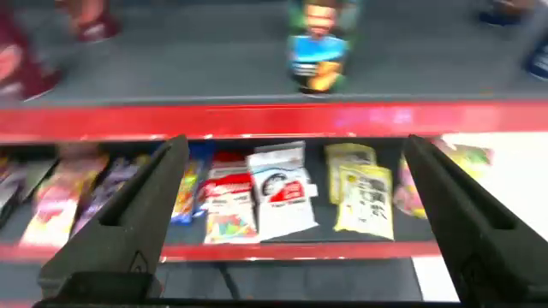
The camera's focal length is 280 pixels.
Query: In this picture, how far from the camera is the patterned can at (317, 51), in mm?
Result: 281 mm.
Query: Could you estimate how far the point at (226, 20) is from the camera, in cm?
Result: 48 cm.
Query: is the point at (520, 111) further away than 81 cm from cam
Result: No.
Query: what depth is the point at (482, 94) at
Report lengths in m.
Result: 0.33 m.
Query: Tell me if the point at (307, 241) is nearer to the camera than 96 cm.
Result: Yes.
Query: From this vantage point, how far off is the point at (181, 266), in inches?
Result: 40 in.
